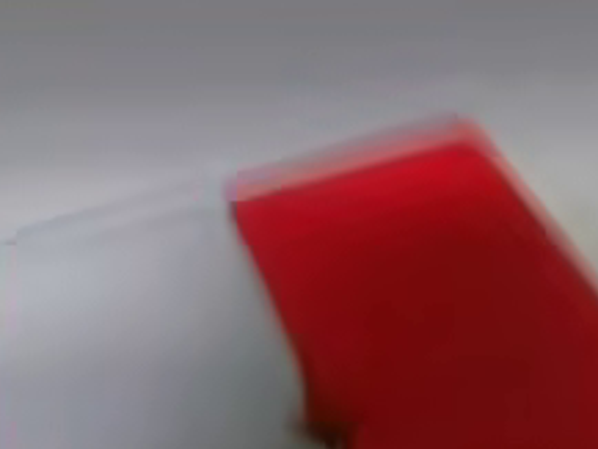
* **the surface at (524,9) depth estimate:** 8.0 in
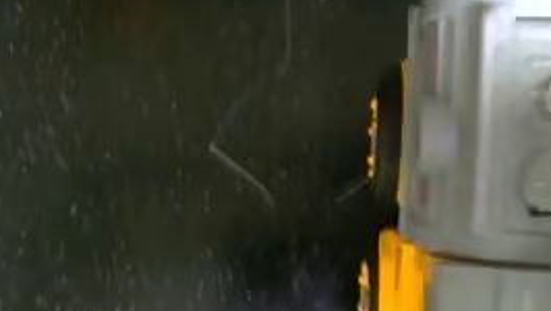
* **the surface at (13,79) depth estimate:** 7.7 in
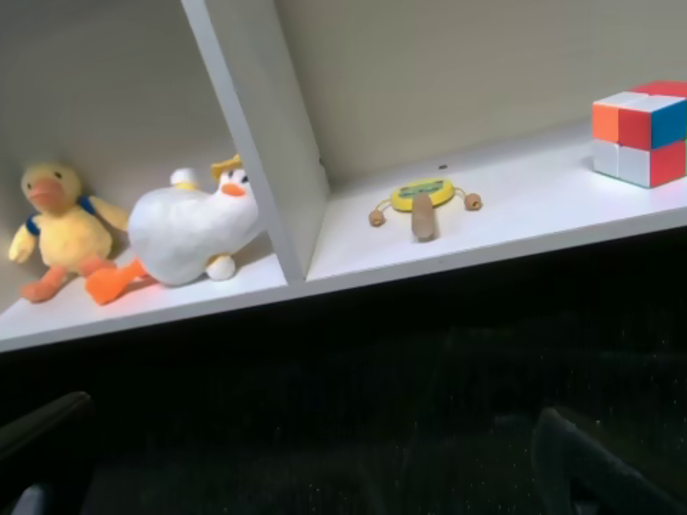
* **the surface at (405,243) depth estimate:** 13.0 in
